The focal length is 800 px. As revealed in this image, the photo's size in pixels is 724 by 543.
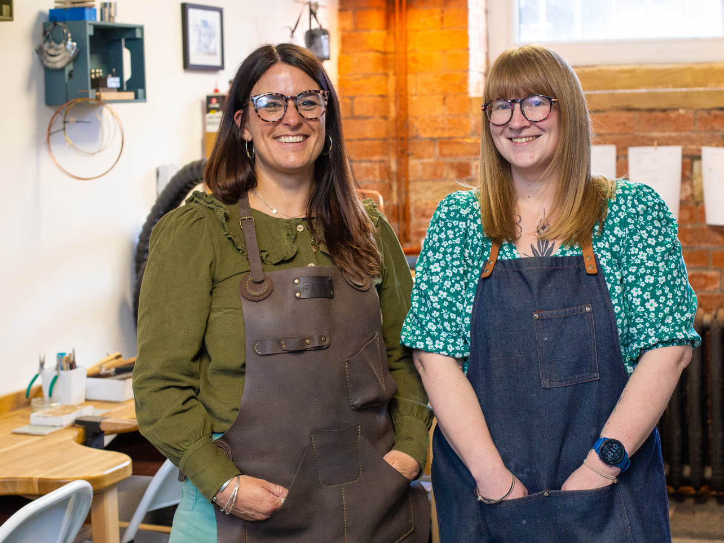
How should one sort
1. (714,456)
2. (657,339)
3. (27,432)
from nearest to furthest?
(657,339), (27,432), (714,456)

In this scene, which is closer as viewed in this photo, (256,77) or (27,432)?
(256,77)

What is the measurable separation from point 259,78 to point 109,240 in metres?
1.34

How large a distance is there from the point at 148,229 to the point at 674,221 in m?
1.81

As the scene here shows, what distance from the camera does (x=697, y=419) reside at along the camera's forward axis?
3.56 metres

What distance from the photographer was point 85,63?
2.47m

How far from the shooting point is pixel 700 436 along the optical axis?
3.57 metres

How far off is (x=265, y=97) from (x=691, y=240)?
2.73 metres

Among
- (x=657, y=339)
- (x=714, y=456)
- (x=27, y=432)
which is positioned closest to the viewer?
(x=657, y=339)

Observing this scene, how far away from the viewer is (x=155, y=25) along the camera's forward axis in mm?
2915

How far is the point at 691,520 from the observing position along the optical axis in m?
3.44

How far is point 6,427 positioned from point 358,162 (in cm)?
214

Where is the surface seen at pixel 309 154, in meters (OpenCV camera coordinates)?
(-0.11, -0.24, 1.64)

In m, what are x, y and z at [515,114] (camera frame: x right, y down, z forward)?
(0.30, -0.30, 1.54)

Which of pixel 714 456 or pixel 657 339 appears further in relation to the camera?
pixel 714 456

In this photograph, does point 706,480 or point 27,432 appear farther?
point 706,480

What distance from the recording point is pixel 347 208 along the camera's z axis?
1.71 meters

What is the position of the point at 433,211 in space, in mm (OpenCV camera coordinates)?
(357, -302, 3991)

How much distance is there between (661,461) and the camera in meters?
1.60

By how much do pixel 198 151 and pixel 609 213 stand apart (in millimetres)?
1998

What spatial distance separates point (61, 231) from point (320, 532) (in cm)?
152

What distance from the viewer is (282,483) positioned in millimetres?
1511

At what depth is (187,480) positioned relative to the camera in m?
1.57
